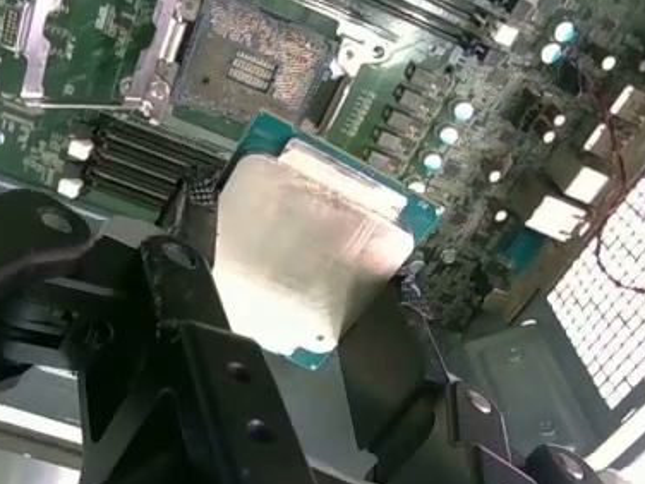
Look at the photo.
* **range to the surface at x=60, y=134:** 12 inches
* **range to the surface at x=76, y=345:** 4 inches
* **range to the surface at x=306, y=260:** 6 inches
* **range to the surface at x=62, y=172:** 13 inches
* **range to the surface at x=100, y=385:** 4 inches
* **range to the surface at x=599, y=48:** 12 inches
